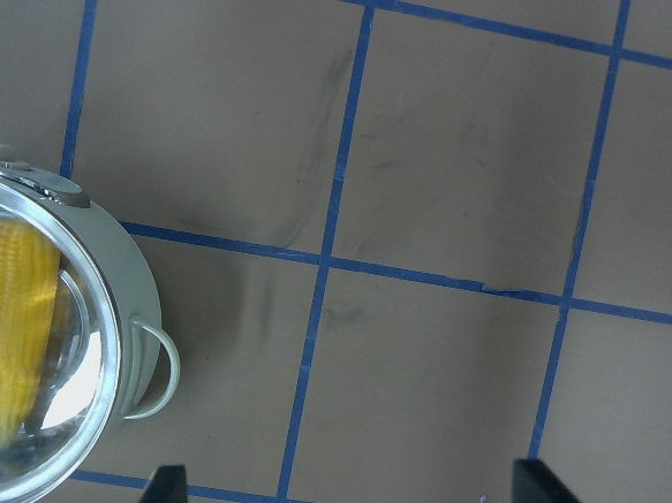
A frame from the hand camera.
Looking at the image, is the lid located at [45, 382] situated on the gripper's left or right? Tell me briefly.
left

How far left/right, up/down and in/out from the fingertips is the corn located at [22, 259]? Answer in a sentence.
The move is 22.1 cm left, 4.9 cm up and 23.7 cm forward.

For alignment with the pot located at [107, 336], is a left correction of the hand required?
Yes.

